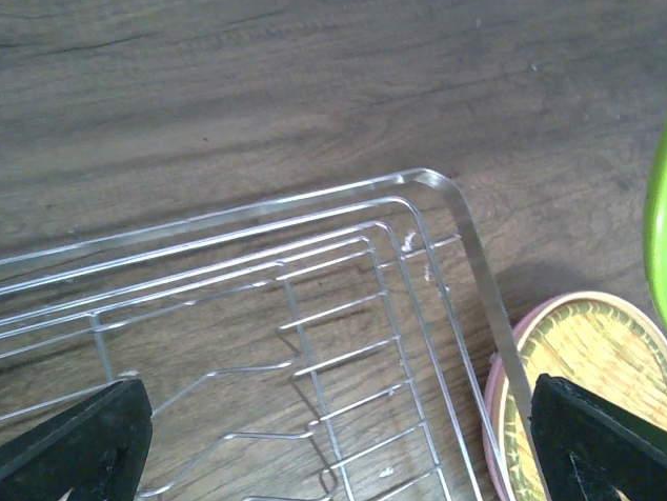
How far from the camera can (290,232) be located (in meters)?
0.293

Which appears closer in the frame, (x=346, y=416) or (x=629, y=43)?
(x=346, y=416)

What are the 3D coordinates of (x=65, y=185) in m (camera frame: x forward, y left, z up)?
(0.258, 0.168, 0.041)

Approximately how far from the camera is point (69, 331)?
24.4 cm

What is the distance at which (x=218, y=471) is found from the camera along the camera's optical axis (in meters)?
0.253

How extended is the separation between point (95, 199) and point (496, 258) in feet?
0.975

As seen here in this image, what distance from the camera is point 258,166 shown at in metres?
0.295

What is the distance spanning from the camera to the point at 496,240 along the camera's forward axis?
0.340m

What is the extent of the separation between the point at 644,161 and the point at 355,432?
0.387 meters

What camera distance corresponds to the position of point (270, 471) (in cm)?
26.2

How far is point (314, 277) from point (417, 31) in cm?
23.5

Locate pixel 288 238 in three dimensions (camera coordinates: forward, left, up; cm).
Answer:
(29.2, 3.1, 0.8)

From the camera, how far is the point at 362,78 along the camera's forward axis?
33.2 cm

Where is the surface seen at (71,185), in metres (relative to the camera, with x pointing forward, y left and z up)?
(0.259, 0.165, 0.041)

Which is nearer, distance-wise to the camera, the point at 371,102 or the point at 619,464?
the point at 619,464

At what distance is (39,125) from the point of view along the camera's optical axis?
260mm

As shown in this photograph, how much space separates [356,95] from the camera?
0.327m

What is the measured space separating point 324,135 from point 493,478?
280 millimetres

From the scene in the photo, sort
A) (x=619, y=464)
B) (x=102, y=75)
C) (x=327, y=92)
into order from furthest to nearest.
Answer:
(x=327, y=92) > (x=102, y=75) > (x=619, y=464)

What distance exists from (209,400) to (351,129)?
218 mm

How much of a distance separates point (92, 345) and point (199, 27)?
0.759 feet

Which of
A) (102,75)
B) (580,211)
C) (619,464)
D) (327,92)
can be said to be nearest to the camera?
(619,464)

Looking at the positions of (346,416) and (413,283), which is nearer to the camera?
(346,416)
